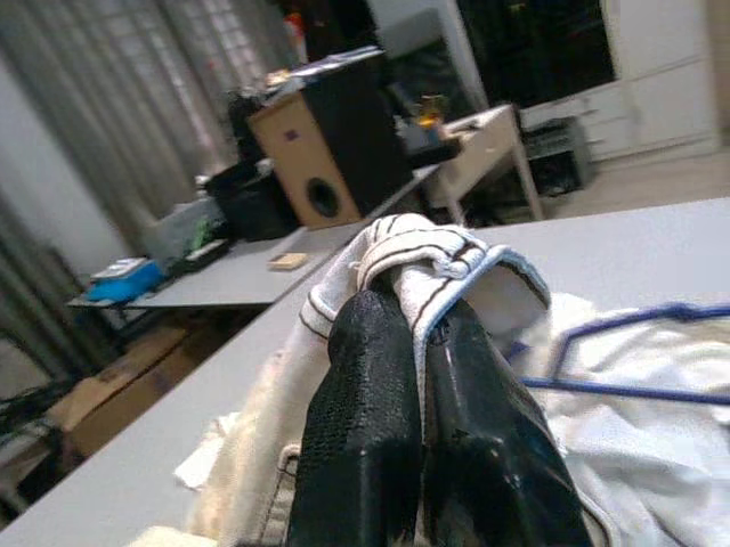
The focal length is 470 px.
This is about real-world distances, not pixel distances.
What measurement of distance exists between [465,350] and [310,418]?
24 millimetres

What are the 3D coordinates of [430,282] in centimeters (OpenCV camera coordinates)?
(1.1, 0.2, 8.1)

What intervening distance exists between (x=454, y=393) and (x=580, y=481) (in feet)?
0.853

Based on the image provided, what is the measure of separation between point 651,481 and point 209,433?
46.1cm

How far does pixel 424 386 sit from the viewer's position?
0.222 feet

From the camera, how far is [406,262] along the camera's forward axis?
0.088 meters

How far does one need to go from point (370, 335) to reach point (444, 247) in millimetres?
26

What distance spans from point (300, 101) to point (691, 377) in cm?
93.8

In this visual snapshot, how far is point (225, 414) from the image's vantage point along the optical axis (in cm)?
63.3

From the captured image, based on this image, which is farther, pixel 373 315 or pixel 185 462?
pixel 185 462

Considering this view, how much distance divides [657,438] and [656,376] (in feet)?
0.176

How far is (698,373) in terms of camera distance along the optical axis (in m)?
0.314

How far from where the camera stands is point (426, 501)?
0.215 ft

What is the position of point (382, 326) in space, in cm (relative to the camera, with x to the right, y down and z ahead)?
(0.2, 0.8, 7.0)

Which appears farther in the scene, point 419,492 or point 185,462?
point 185,462

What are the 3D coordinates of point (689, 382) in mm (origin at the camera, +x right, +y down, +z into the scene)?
(217, 74, 309)

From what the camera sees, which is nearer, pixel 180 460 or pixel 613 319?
pixel 613 319

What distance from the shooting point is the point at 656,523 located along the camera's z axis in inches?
10.19

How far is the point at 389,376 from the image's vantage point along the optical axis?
0.063m

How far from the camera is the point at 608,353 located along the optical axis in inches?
13.58

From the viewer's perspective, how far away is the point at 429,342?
7.2 centimetres

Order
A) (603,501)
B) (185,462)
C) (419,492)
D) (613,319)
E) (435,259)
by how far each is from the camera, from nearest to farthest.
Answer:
(419,492) < (435,259) < (603,501) < (613,319) < (185,462)

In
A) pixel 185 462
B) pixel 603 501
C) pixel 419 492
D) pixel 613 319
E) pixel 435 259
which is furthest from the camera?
pixel 185 462
